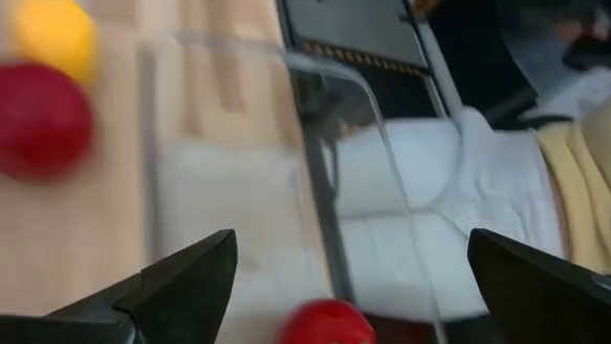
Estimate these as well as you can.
Looking through the wrist camera, the vertical separation between the gripper's forward line and the fruit near x=53, y=31 is 3.0 in up.
For pointing at the red tomato near x=37, y=112, the required shift in the wrist image is up.
The lateral move that lines the hand up with the red tomato near x=37, y=112 is 6.3 in to the left.
